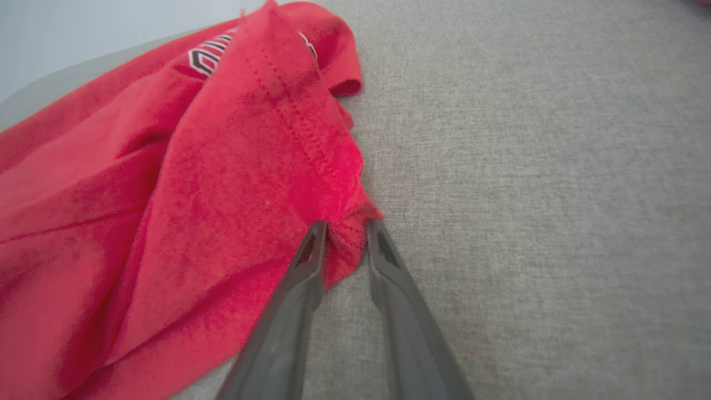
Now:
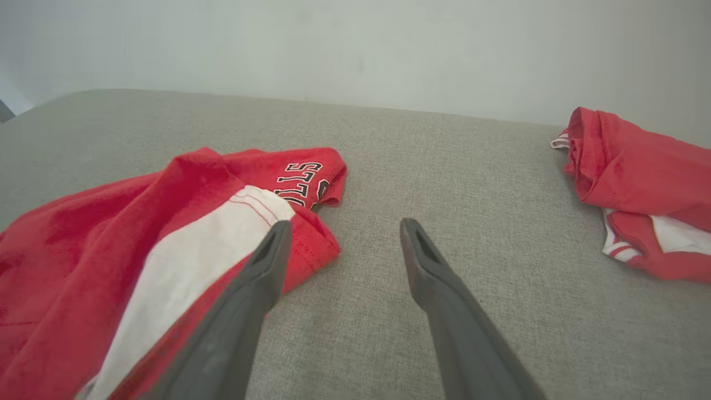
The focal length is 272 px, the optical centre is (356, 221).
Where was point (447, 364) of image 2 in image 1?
on the gripper
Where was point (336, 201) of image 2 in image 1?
[358, 85]
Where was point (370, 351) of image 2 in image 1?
[481, 269]
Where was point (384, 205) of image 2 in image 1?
[429, 75]
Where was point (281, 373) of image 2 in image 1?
[351, 331]
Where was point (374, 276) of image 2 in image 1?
[450, 166]
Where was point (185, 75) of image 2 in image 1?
[139, 34]
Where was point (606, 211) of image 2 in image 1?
out of view
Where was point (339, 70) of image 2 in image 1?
out of view
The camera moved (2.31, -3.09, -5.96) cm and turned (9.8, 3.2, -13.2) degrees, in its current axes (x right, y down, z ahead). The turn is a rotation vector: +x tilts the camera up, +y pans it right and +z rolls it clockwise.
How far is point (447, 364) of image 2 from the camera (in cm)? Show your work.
Match in image 1: it moves with the camera, so can't triangulate
Depth by eye ≈ 6.6 cm
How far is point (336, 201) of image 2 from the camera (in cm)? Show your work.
Match in image 1: (358, 85)
Lens distortion: small
Without the rotation = (358, 85) rotated by (-9.8, -3.2, 13.2) degrees = (367, 141)
Shift in y = 141 - 201 = -60 px
Pixels from centre = 141 - 221 = -80 px
Depth = (focal length · move down - pixels from centre · move ahead) / shift = (272 · (-3.09) - (-80) · (-5.96)) / (-60) = (-840.48 - 476.8) / (-60) = -1317.28 / (-60) = 22.0 cm
